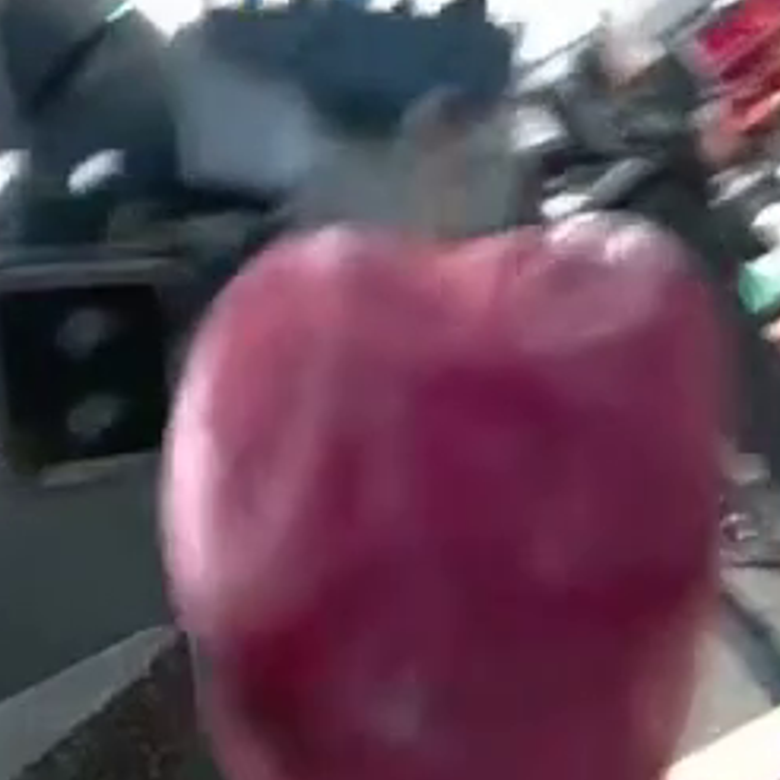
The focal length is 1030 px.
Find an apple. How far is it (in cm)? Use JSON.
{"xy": [451, 585], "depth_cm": 8.9}
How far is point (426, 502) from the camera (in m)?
0.088
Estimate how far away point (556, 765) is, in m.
0.094
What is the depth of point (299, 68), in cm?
18.4
